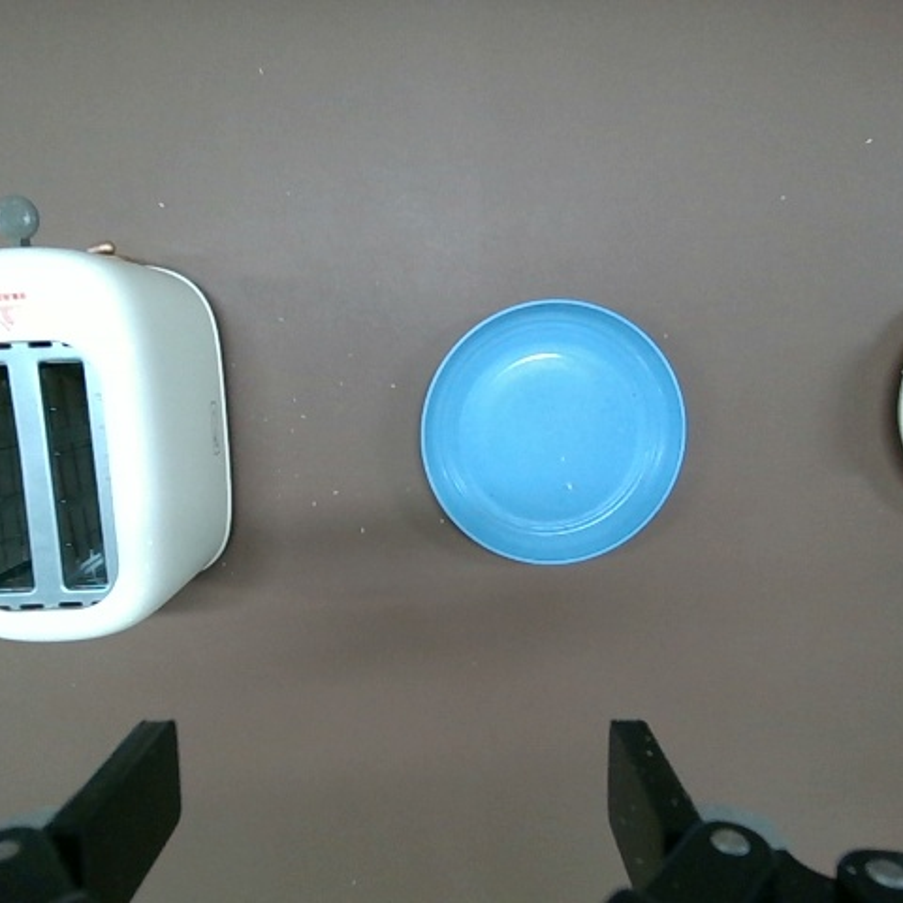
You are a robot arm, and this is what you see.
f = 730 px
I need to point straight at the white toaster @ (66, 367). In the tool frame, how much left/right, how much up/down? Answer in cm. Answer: left 20.2 cm / up 9.2 cm
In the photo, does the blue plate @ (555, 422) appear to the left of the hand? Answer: nope
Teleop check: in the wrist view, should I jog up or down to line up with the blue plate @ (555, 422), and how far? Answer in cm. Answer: up 5.6 cm
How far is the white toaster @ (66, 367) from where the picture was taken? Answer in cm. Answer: 40.9 cm
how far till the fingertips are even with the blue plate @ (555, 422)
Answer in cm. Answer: 40.2 cm
